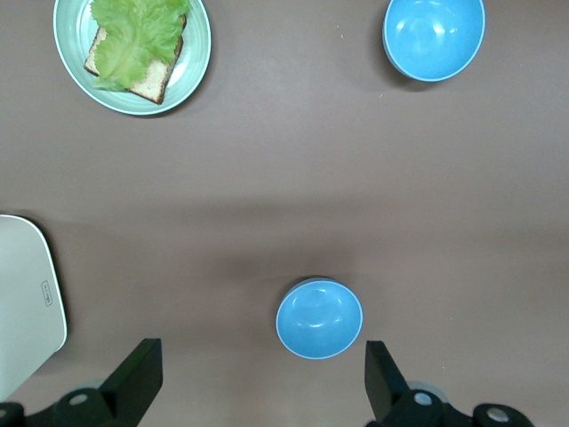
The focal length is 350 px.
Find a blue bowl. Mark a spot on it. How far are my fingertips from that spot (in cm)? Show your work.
Where the fingertips would meet: at (265, 347), depth ≈ 16.4 cm
Blue bowl: at (321, 315), depth ≈ 57.0 cm
Ahead = object depth - fingertip depth = 57.0 - 16.4 = 40.6 cm
Right of the fingertips ≈ 6.7 cm
Down from the fingertips ≈ 10.0 cm
Straight-line distance = sqrt(ahead^2 + right^2 + down^2) = sqrt(40.6^2 + 6.7^2 + 10.0^2) = 42.3 cm
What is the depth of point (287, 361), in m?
0.600
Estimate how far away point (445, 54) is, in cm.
49.1
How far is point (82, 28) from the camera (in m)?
0.462
